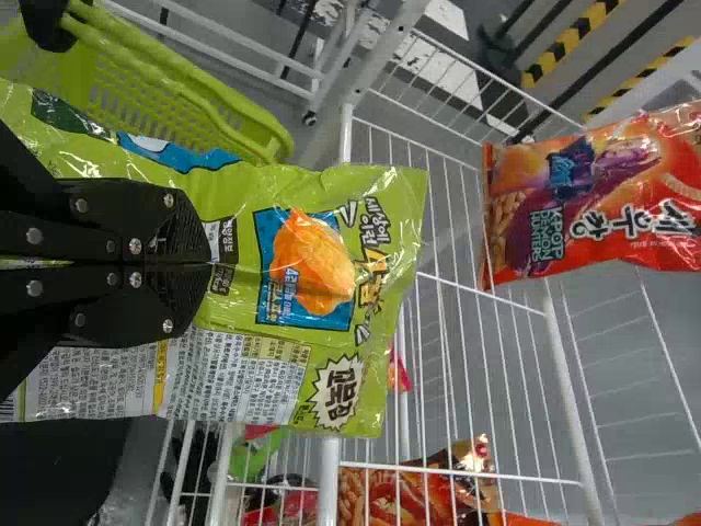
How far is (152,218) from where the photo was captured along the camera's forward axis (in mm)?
134

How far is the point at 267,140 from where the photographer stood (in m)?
0.478

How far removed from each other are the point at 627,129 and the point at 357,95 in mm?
256

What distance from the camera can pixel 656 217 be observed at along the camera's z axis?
348mm

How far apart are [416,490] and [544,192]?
0.332 metres

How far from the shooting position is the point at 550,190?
0.412 meters

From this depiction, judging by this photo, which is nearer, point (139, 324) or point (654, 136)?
point (139, 324)

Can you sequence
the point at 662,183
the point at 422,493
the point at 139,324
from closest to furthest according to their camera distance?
1. the point at 139,324
2. the point at 662,183
3. the point at 422,493

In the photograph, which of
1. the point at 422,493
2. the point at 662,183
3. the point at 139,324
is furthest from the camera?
the point at 422,493

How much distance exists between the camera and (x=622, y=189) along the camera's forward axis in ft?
1.215

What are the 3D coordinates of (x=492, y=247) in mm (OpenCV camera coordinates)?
(141, -14, 446)

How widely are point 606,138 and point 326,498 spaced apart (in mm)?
389

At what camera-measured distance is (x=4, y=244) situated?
9.0 centimetres

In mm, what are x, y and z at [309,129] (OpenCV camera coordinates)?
(-185, -528, 1740)

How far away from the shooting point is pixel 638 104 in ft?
1.475

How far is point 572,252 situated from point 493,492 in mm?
264

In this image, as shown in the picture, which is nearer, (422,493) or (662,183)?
(662,183)

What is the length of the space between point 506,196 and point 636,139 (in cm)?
12.3

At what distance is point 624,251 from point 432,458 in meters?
0.292

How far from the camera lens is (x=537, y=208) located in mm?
416

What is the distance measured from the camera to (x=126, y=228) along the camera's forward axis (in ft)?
0.410

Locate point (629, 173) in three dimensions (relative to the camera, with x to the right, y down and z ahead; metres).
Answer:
(0.239, -0.076, 0.373)
